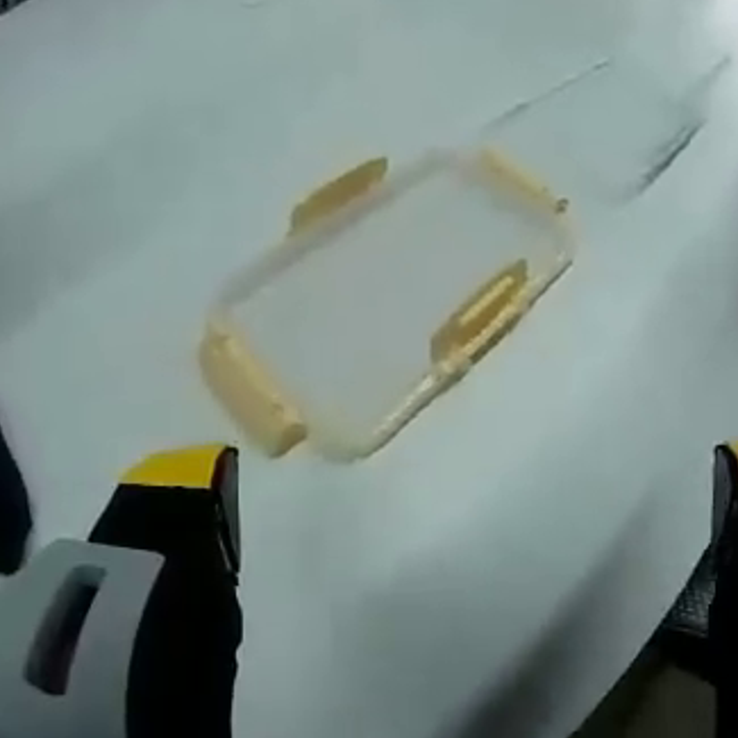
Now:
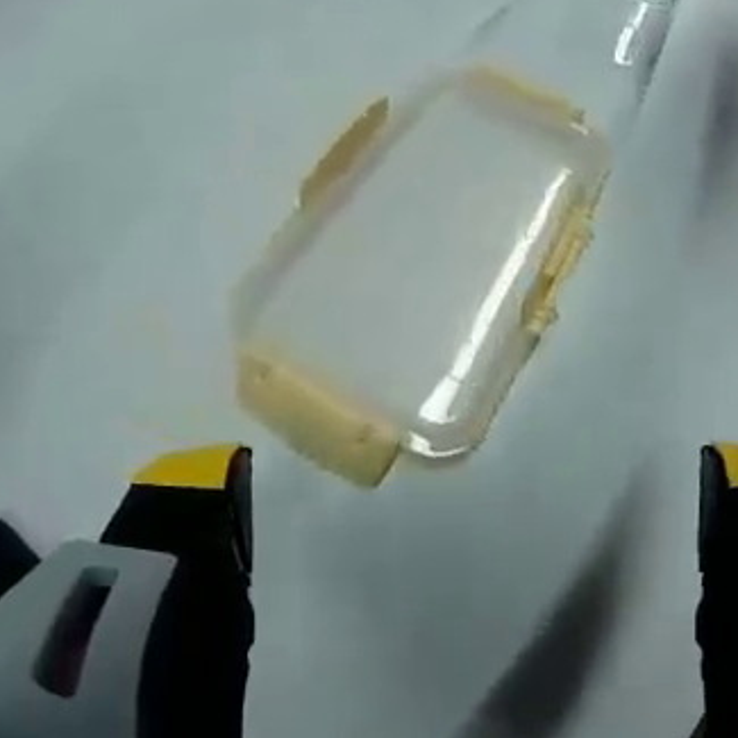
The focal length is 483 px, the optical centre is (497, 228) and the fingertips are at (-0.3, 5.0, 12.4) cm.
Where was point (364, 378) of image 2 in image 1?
[299, 373]
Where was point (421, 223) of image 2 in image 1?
[386, 268]
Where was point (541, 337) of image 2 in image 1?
[458, 381]
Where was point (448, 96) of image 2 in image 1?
[444, 173]
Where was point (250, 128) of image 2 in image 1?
[279, 162]
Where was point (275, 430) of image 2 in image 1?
[216, 393]
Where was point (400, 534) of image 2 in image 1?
[291, 507]
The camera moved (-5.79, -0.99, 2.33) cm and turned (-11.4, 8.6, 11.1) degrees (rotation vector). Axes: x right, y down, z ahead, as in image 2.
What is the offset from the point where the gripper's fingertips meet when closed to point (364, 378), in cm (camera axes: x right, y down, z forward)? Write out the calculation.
Same point in image 1: (299, 373)
Lens distortion: too large to triangulate
Depth: about 16.6 cm
Right of the camera: about -4.9 cm
Down from the camera: about 5.5 cm
Offset = (right, down, depth) - fingertips = (-4.9, 5.5, 16.6) - (-0.3, 5.0, 12.4) = (-4.6, 0.5, 4.2) cm
If I closed now, would that point be between the fingertips? no
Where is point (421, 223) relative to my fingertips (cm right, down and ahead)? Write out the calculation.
Same point in image 1: (386, 268)
Lens distortion: small
With the camera's turn undone = (386, 268) rotated by (11.4, -8.6, -11.1) degrees = (308, 201)
Shift in x = 308 - 421 = -113 px
Pixels from centre = 308 - 497 = -189 px
Depth = (focal length * move right - pixels from centre * move ahead) / shift = (483 * (-5.79) - (-189) * 2.33) / (-113) = (-2796.57 - (-440.37)) / (-113) = -2356.2 / (-113) = 20.9 cm
Right of the camera = (x - centre x) * depth / focal length = (421 - 497) * 20.9 / 483 = -3.3 cm
Down from the camera = (y - centre y) * depth / focal length = (223 - 228) * 20.9 / 483 = -0.2 cm
Offset = (right, down, depth) - fingertips = (-3.3, -0.2, 20.9) - (-0.3, 5.0, 12.4) = (-3.0, -5.2, 8.5) cm
If I closed now, would that point be between the fingertips? no
